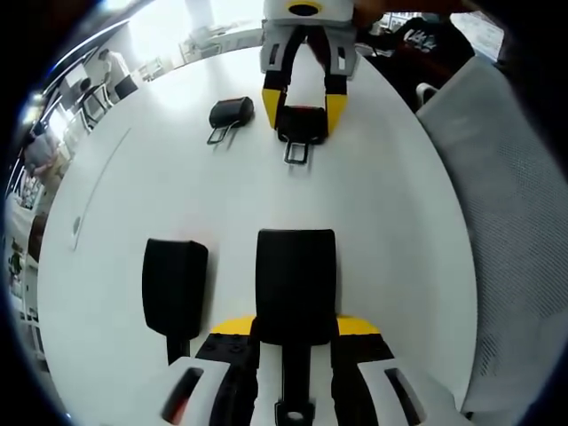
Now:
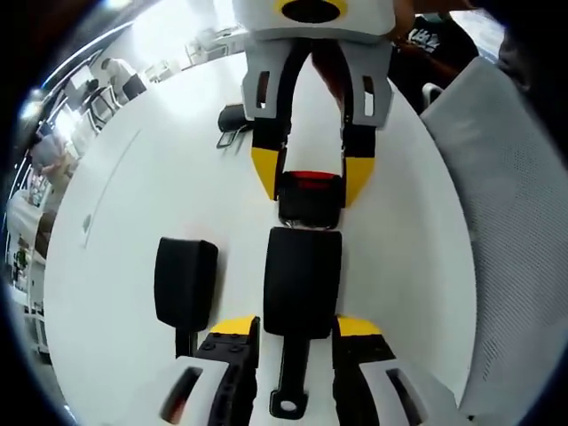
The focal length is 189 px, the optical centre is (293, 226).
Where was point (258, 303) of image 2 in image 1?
[251, 306]
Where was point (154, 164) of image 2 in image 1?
[144, 162]
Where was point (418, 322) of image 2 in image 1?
[418, 324]
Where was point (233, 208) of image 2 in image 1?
[224, 207]
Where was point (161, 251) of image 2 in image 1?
[148, 253]
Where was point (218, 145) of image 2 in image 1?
[209, 142]
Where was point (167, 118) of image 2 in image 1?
[158, 115]
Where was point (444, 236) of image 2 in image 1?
[442, 235]
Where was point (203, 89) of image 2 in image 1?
[195, 86]
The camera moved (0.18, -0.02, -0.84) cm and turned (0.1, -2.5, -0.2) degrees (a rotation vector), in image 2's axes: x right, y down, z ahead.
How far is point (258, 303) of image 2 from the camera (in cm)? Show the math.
Match in image 1: (251, 306)
Lens distortion: too large to triangulate
Depth ≈ 13.4 cm
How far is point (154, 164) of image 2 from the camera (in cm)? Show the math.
Match in image 1: (144, 162)
Lens distortion: too large to triangulate
Depth ≈ 20.8 cm
